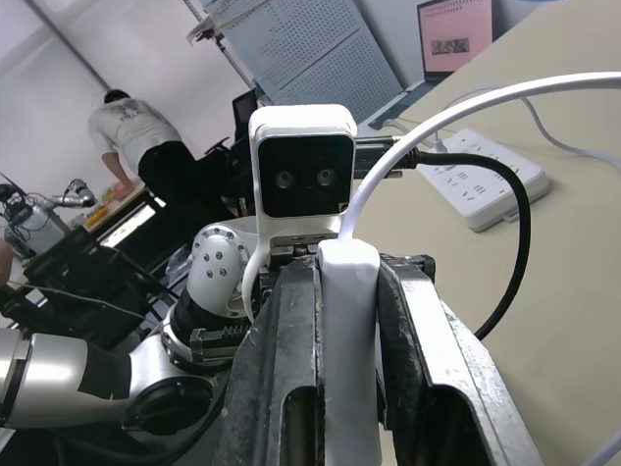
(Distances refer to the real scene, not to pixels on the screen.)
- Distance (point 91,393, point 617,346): 35.7 cm.
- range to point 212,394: 30.8 cm.
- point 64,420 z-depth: 26.6 cm.
